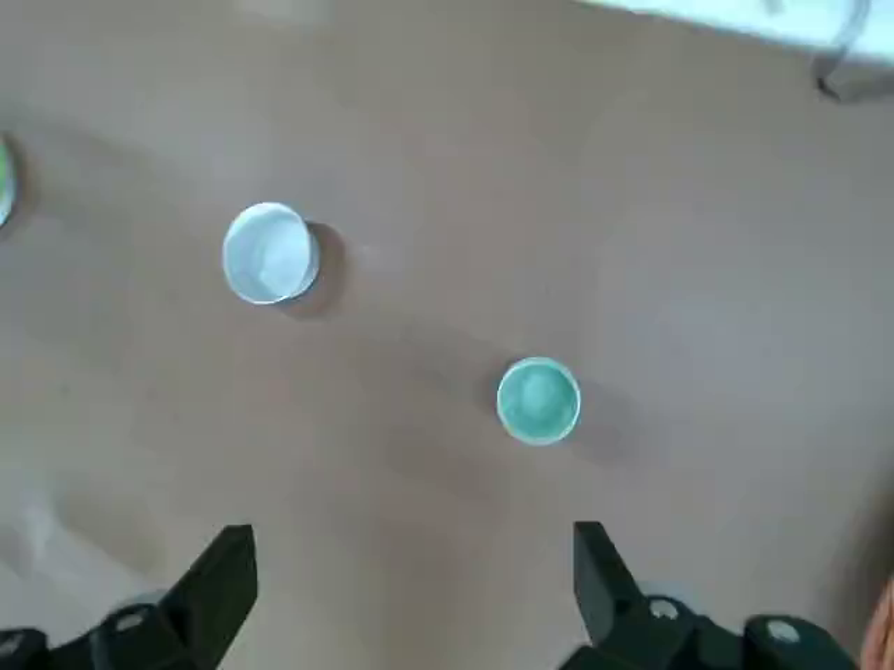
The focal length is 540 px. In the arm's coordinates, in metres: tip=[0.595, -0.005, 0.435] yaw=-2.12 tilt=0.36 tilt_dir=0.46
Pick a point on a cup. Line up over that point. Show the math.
Cup: pixel (538, 399)
Where the gripper would land: (563, 420)
Offset right in the image ≈ -0.028 m
Offset up in the image ≈ 0.018 m
Image right, in the arm's axes = (cos(yaw), sin(yaw)) = (cos(-2.12), sin(-2.12)) = (-0.522, -0.853)
Image up, in the arm's axes = (-sin(yaw), cos(yaw)) = (0.853, -0.522)
Move = offset right · image right + offset up · image up = -0.028 · (-0.522, -0.853) + 0.018 · (0.853, -0.522) = (0.030, 0.014) m
Goal = tip + move = (0.595, -0.005) + (0.030, 0.014) = (0.625, 0.009) m
Distance to move = √(0.030² + 0.014²) = 0.033 m
Already lined up (within 0.02 m)? 0.033 ≥ 0.02, so no
